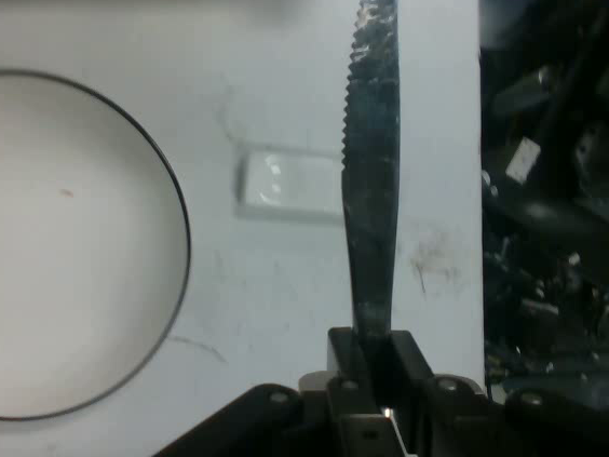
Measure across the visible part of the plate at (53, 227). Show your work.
Real size ≈ 18.0 cm
Edge pixels: (53, 77), (53, 414)
Size in the image = 414 − 77 = 337 px
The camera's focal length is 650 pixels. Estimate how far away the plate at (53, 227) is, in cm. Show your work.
Distance from the camera = focal length × real size ÷ size in the image = 650 × 18.0 ÷ 337 = 34.7 cm
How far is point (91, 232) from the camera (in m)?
0.367
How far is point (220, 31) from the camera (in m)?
0.375
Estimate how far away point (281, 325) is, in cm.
38.0
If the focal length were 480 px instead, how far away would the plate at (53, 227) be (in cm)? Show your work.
Distance from the camera = focal length × real size ÷ size in the image = 480 × 18.0 ÷ 337 = 25.6 cm
